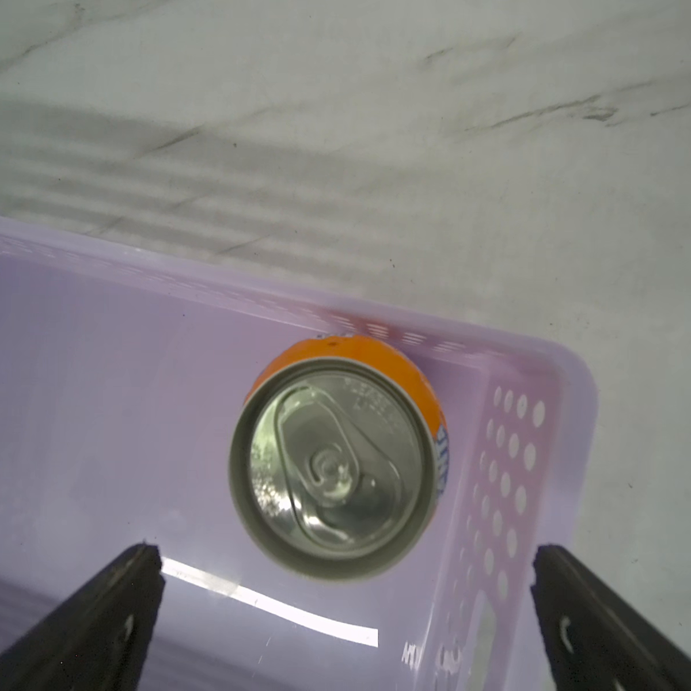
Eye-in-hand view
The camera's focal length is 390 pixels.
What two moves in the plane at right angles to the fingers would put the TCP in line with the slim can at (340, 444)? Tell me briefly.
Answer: Approximately 0.3 centimeters left and 2.2 centimeters up.
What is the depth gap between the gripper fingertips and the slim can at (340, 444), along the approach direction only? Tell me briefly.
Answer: Roughly 1.7 centimeters ahead of the tips.
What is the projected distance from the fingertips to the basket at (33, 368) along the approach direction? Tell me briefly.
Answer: Estimated 14.5 centimeters.
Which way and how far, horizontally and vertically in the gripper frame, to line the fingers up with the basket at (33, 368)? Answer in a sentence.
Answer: Shift 19.7 centimeters left and 3.1 centimeters down.
